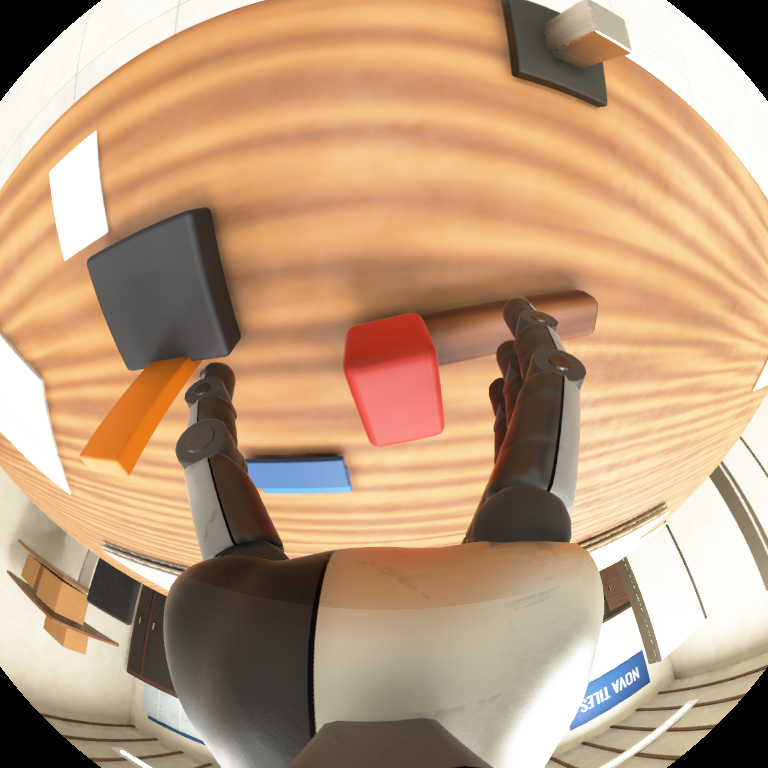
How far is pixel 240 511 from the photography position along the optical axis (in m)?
0.064

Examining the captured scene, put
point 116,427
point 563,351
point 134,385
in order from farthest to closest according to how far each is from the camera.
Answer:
point 134,385, point 116,427, point 563,351

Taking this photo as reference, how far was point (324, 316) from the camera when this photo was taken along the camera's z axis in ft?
0.750

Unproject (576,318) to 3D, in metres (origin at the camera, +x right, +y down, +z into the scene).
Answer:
(0.165, -0.056, 0.203)

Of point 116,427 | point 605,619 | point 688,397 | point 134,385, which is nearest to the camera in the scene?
point 116,427

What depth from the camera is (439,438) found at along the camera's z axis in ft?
1.073

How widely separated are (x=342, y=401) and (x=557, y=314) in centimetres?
21.5

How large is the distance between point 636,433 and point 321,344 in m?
0.553

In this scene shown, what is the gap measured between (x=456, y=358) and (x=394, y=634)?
0.698 ft

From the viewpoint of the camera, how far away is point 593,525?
0.666 metres

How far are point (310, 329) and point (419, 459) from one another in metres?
0.210

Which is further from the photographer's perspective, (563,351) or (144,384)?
(144,384)

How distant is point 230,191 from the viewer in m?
0.158

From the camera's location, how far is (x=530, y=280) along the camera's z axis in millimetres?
217

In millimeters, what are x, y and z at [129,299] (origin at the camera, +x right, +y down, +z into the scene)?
(-207, -69, 162)

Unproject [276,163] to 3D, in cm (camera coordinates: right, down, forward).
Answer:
(-7.6, -15.6, 15.1)

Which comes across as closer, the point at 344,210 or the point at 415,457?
the point at 344,210

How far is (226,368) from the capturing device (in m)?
0.127

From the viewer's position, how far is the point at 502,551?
33 mm

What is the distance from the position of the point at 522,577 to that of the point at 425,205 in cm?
21.7

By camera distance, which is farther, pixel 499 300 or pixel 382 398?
pixel 499 300

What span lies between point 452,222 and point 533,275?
87mm

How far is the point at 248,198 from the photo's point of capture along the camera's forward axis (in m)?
0.164
